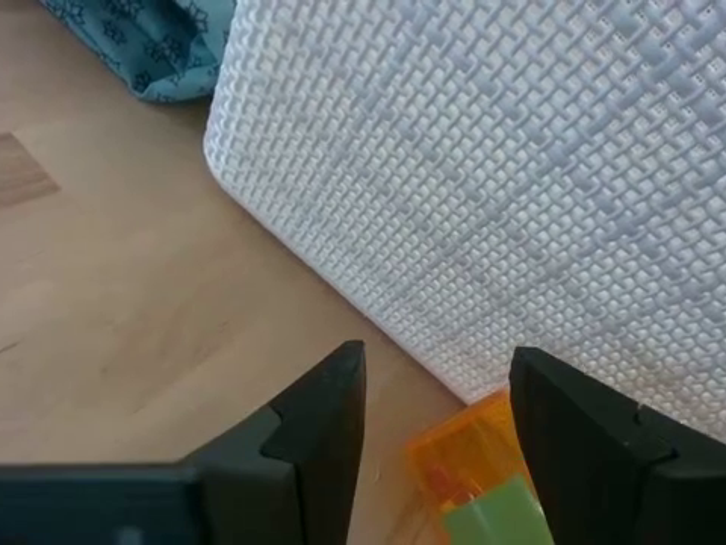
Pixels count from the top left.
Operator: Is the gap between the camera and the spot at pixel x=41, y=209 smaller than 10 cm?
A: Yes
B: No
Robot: B
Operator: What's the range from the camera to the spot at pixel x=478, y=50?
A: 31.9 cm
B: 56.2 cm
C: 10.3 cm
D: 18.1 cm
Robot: C
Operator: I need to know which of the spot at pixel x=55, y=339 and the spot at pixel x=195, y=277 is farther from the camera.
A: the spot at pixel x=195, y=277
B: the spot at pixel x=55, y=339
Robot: A
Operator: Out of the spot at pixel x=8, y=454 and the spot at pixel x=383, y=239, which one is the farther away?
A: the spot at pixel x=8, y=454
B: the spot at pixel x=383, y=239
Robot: B
